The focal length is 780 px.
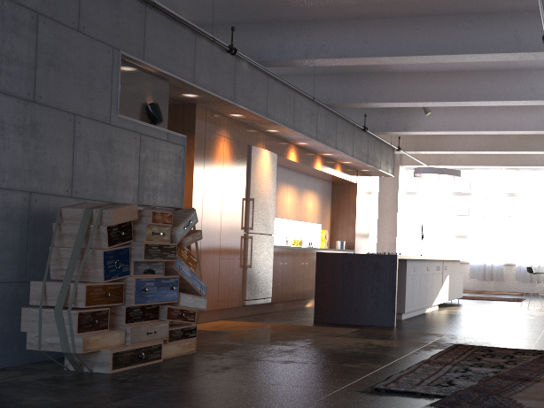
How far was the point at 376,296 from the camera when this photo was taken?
1036 cm

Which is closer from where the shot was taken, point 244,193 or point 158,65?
point 158,65

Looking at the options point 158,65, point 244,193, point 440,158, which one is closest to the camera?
point 158,65

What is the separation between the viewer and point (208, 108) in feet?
33.2

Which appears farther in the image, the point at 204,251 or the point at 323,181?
the point at 323,181

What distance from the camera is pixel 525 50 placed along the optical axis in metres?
9.30

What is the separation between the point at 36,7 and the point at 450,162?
52.6 ft

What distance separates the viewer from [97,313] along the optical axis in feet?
19.7

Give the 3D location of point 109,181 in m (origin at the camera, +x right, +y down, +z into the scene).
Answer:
(-1.44, -0.19, 7.33)

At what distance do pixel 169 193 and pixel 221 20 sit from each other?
3333mm

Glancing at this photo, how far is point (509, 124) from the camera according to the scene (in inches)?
588

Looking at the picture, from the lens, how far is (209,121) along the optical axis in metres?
10.2

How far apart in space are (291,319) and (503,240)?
539 inches

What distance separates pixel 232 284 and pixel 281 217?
3.28 m

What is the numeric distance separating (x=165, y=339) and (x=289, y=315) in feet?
16.9

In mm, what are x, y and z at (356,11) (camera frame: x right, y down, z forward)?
(1052, -2395, 9830)

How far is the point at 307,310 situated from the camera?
1292 centimetres

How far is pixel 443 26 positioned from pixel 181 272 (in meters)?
4.87

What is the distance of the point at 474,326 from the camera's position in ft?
35.0

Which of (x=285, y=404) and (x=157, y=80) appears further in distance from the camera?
(x=157, y=80)

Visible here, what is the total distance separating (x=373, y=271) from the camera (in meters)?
10.4

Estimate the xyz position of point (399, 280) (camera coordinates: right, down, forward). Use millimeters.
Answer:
(1861, 1131, 11379)

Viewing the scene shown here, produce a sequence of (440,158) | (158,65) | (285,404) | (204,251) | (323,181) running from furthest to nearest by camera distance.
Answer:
(440,158), (323,181), (204,251), (158,65), (285,404)
